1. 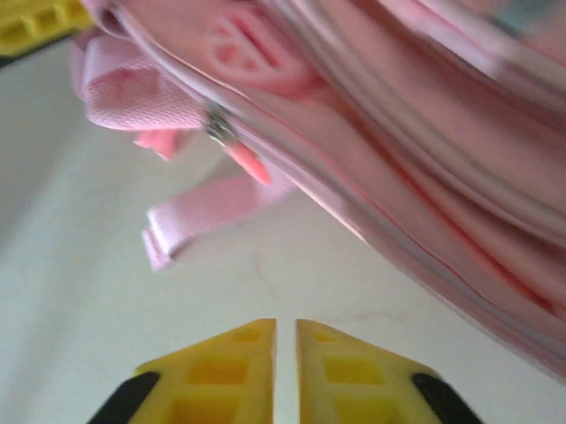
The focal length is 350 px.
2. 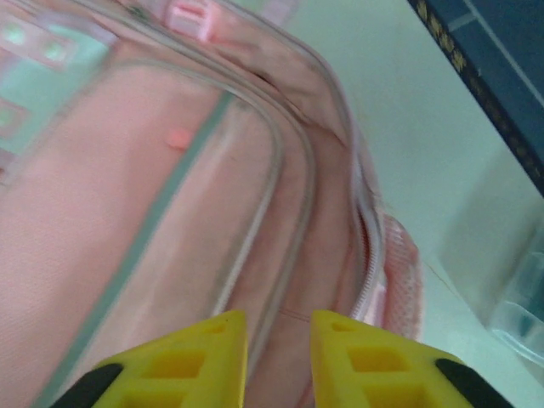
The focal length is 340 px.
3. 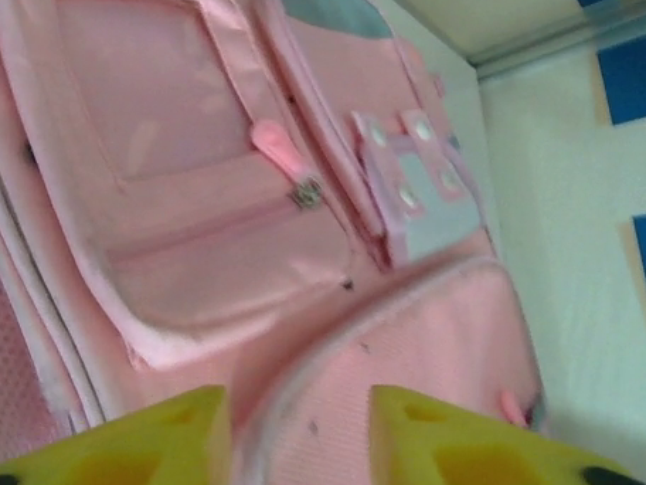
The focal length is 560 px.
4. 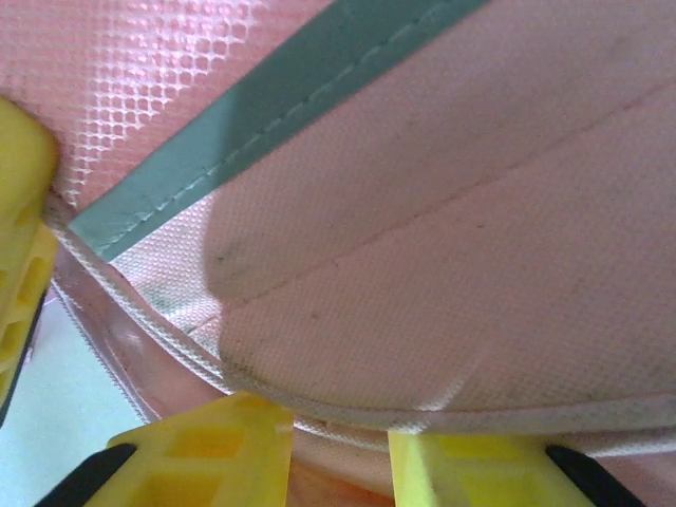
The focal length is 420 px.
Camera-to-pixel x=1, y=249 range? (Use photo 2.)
6.9 in.
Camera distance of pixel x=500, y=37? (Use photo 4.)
2.1 in.
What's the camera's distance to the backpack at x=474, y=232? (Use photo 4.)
2.4 in.
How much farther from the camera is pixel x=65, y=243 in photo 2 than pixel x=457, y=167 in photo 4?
4.6 in.
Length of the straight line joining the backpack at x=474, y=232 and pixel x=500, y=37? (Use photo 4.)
1.0 in.
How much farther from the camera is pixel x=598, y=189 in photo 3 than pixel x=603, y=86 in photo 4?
24.2 in.
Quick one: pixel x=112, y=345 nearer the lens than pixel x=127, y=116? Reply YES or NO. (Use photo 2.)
YES.
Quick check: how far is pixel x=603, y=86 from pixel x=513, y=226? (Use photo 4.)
0.8 in.
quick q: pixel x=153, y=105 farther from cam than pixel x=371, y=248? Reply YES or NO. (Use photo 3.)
NO.
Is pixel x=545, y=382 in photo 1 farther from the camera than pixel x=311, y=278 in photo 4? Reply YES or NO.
YES.
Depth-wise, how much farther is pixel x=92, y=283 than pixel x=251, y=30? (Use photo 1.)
3.6 in.
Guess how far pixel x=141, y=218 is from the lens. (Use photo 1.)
8.3 in.
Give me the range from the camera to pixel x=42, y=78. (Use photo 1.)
10.8 in.
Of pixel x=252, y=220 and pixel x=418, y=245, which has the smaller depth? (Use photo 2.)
Pixel x=252, y=220.
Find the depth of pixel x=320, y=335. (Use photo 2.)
3.0 in.
